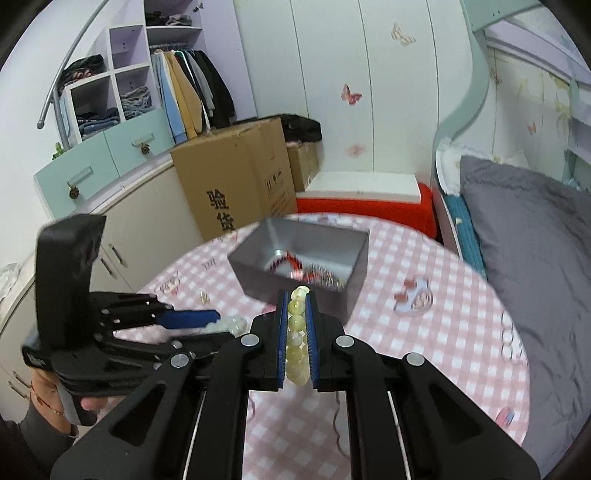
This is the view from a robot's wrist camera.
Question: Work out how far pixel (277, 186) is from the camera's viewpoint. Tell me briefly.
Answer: Maybe 98.6 cm.

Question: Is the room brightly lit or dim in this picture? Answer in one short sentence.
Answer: The room is brightly lit.

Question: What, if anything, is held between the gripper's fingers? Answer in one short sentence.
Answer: The gripper is holding a string of pale yellow-green beads.

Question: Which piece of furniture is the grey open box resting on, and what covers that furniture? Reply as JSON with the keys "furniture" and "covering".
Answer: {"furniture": "table", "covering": "pink and white checked tablecloth"}

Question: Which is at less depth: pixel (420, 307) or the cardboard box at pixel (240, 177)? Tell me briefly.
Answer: Pixel (420, 307), by the look of it.

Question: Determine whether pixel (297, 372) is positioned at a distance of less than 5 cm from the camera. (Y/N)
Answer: N

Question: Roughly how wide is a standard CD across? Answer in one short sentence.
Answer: A standard CD is about 12 centimetres across.

